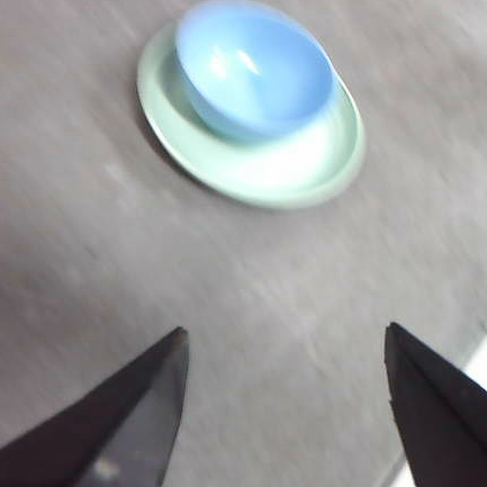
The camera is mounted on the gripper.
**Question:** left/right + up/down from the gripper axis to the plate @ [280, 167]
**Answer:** 0.008 m left and 0.044 m down

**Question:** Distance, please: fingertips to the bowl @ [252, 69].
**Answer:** 0.401 m

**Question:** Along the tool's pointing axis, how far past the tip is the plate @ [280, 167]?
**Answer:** 0.330 m

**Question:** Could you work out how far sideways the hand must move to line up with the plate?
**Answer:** 0.008 m left

